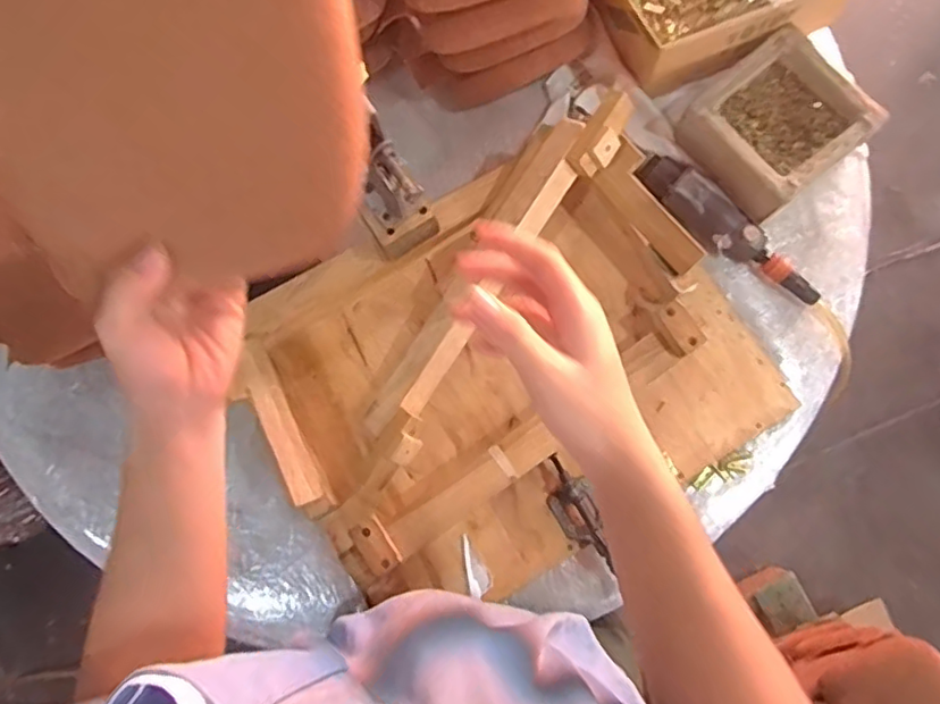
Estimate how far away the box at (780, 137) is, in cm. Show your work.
Edge pixels: (708, 176), (838, 70)
Actual size ≈ 19.9 cm
Apparent size = √((838 − 708)² + (176 − 70)²) = 168 px
Focal length ≈ 660 px
Depth = focal length × actual size / apparent size = 660 × 19.9 / 168 = 78.2 cm
